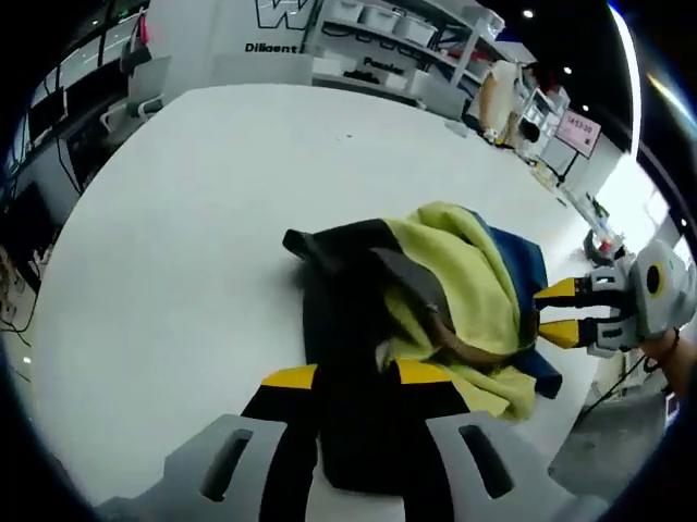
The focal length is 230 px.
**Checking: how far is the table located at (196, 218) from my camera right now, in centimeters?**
18.6

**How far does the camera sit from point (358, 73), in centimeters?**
159.9

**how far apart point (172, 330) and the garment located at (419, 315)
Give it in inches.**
6.6

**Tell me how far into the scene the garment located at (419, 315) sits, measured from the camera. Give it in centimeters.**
13.0

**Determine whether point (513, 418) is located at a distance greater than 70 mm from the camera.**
Yes

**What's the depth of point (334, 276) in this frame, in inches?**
5.2

